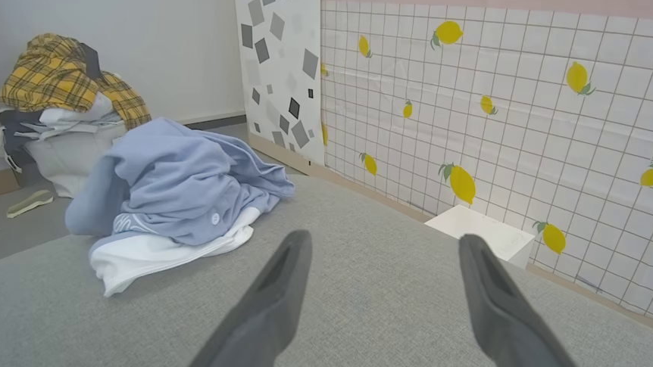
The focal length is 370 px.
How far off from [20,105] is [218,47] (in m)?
0.972

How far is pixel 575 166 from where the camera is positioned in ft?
2.365

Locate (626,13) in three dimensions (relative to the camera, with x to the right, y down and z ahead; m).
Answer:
(0.517, -0.296, 0.599)

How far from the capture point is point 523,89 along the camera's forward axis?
0.768 meters

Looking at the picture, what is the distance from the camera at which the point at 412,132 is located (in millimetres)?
1035

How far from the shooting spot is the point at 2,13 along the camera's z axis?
1483 mm

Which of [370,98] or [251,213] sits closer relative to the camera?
[251,213]

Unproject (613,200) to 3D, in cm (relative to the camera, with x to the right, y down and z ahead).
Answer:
(57.0, 3.3, 67.9)

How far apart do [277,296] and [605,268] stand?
2.895 ft

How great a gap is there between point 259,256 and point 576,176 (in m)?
0.677

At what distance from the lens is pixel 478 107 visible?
86.2cm

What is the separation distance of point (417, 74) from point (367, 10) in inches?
9.36

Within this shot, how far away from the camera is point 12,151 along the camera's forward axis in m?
1.318

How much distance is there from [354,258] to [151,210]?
0.206 meters

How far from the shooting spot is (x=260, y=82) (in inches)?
61.62

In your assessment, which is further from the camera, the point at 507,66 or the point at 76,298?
the point at 507,66

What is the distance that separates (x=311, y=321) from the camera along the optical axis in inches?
12.13

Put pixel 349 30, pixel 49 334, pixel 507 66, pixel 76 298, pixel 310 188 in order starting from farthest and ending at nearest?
pixel 349 30 → pixel 507 66 → pixel 310 188 → pixel 76 298 → pixel 49 334

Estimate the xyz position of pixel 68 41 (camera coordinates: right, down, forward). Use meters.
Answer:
(-0.805, -0.443, 1.287)

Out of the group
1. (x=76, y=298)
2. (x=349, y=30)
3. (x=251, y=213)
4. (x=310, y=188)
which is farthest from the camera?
(x=349, y=30)

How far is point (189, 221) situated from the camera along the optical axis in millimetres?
394

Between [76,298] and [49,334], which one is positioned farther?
[76,298]

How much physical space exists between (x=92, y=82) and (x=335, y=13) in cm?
78.6
